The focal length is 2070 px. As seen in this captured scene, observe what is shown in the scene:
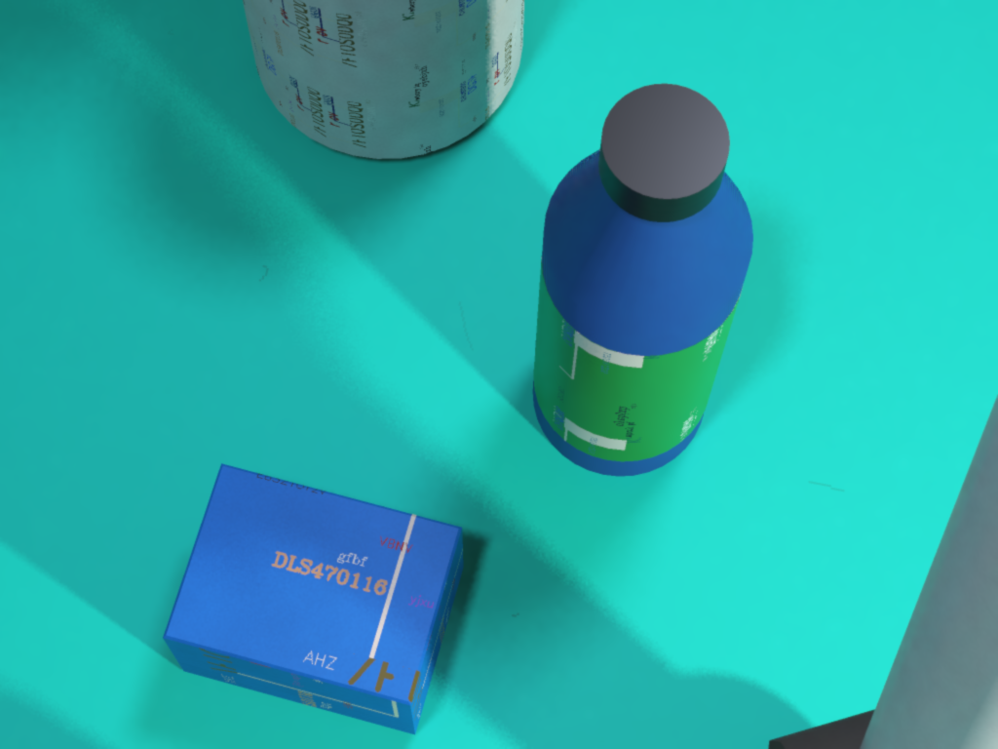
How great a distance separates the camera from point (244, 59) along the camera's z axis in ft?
2.244

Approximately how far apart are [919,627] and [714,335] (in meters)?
0.208

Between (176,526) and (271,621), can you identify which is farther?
(176,526)

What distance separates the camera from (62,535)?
0.626 m

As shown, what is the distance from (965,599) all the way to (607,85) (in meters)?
0.392

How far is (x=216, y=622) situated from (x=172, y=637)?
0.013 metres

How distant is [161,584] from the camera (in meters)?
0.621

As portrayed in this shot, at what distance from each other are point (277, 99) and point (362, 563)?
168mm

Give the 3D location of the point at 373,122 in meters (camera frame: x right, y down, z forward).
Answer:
(-0.039, -0.078, 0.641)

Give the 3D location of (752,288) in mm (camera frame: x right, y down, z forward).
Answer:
(81, -27, 657)

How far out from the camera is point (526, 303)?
654 mm

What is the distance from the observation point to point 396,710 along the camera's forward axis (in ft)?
1.894

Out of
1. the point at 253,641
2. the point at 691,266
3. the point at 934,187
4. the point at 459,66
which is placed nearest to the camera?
the point at 691,266

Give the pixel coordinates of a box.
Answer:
[316,598]

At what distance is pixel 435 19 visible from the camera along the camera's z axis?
58.9 centimetres

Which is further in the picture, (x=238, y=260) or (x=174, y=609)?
(x=238, y=260)

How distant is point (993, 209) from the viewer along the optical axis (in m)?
0.667

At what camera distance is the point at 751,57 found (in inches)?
26.99
